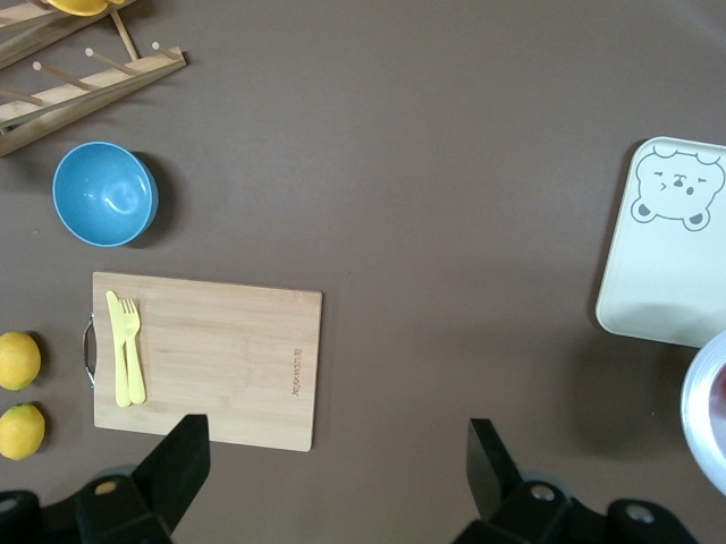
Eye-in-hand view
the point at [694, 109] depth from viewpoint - 56 centimeters
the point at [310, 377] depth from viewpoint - 62 centimeters
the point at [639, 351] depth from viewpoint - 61 centimeters
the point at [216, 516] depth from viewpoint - 67 centimeters
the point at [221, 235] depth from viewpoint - 62 centimeters
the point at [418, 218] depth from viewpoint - 60 centimeters
